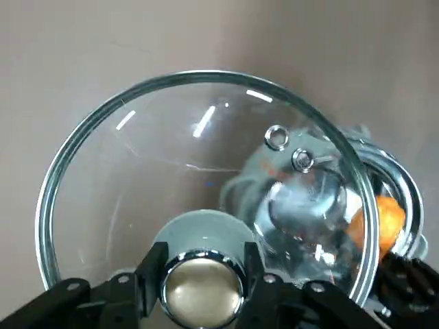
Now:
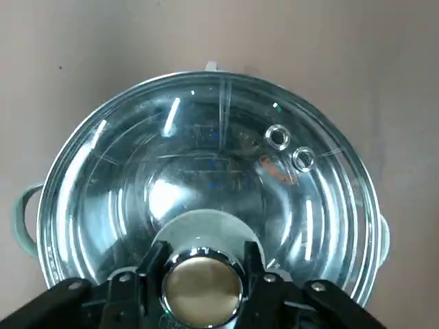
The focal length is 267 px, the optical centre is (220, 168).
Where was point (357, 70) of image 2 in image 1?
[428, 136]
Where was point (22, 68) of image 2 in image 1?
[201, 66]
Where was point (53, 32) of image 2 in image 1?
[232, 46]
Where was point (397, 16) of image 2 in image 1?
out of view
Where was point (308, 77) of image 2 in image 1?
[395, 131]
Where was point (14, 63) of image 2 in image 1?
[195, 61]
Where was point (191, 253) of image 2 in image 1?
moved
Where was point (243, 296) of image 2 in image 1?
moved
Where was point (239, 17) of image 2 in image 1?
[368, 76]
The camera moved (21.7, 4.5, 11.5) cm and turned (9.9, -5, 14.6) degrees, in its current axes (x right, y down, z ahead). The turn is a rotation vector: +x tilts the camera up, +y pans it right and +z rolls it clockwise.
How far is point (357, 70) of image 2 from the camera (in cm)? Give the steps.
In image 1: (428, 136)
Lens distortion: small
With the camera's turn undone = (428, 136) rotated by (-9.9, 5, -14.6) degrees = (452, 124)
Parallax in x = 452 - 357 = 95 px
Pixels from centre = 452 - 220 = 232 px
Depth = (focal length * move right - pixels from centre * move ahead) / parallax = (267 * 21.7 - 232 * 11.5) / 95 = (5793.9 - 2668) / 95 = 3125.9 / 95 = 32.9 cm
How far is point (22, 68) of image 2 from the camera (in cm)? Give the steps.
In image 1: (201, 66)
Lens distortion: small
With the camera's turn undone = (201, 66) rotated by (-9.9, 5, -14.6) degrees = (206, 121)
Parallax in x = 206 - 22 = 184 px
Pixels from centre = 206 - 220 = -14 px
Depth = (focal length * move right - pixels from centre * move ahead) / parallax = (267 * 21.7 - (-14) * 11.5) / 184 = (5793.9 - (-161)) / 184 = 5954.9 / 184 = 32.4 cm
